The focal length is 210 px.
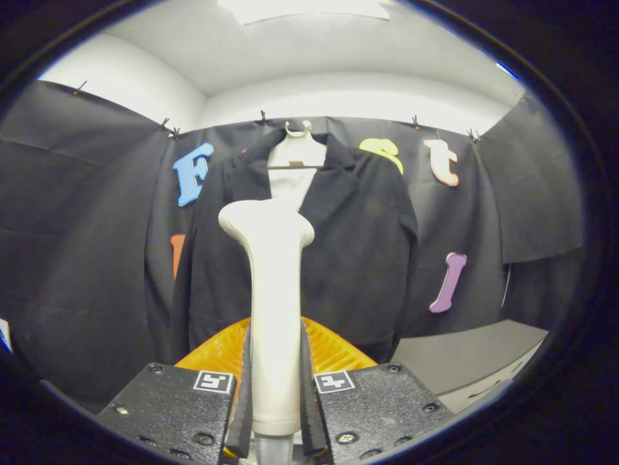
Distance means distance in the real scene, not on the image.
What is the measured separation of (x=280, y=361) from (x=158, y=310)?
32.94 inches

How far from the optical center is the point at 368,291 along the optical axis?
0.243m

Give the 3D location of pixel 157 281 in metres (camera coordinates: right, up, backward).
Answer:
(-0.570, -0.217, -0.614)

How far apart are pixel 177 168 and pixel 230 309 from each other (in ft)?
2.734

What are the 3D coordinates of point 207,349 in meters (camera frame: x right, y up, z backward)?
(-0.050, -0.071, -0.082)

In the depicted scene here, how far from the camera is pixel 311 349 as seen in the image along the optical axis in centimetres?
9.4

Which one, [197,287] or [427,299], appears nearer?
[197,287]

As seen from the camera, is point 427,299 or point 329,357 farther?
point 427,299

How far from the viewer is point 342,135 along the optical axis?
2.470ft

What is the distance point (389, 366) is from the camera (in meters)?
0.067

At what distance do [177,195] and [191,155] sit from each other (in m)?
0.212

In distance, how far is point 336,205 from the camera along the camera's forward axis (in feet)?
0.865

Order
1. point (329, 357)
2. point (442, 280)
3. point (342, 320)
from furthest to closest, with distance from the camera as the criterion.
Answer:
point (442, 280), point (342, 320), point (329, 357)

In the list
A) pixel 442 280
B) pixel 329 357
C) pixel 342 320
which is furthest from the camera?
pixel 442 280

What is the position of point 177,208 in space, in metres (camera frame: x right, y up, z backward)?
(-0.525, 0.113, -0.710)

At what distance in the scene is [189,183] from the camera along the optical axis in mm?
705

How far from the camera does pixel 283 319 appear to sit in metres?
0.105

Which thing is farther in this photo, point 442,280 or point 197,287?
point 442,280

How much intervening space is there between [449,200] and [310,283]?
0.684 m

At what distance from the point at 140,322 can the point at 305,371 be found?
821mm

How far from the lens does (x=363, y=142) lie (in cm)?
73.8

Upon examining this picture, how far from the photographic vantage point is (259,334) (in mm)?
98

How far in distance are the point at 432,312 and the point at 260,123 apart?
3.516 feet
